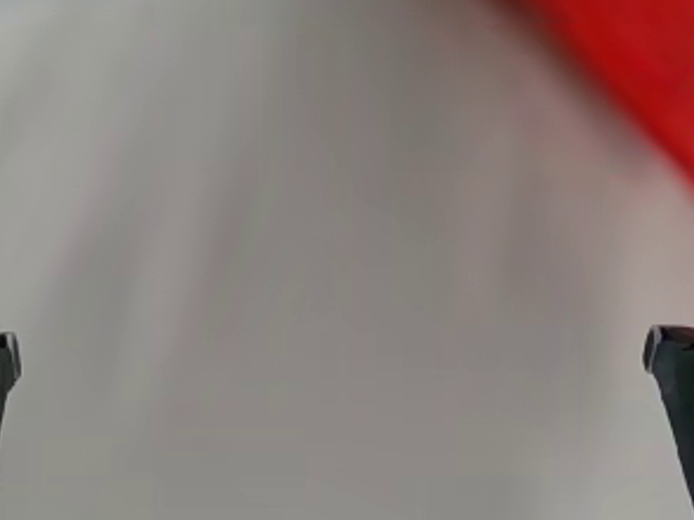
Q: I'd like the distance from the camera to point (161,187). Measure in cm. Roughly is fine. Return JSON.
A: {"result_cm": 20}
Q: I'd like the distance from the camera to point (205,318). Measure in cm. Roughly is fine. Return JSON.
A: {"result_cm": 18}
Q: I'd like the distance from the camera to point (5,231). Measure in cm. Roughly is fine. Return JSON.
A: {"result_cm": 19}
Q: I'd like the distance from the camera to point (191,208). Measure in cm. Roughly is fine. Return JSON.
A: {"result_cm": 19}
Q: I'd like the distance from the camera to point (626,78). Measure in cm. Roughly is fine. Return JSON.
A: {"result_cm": 17}
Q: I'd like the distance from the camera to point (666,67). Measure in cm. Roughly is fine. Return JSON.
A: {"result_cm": 17}
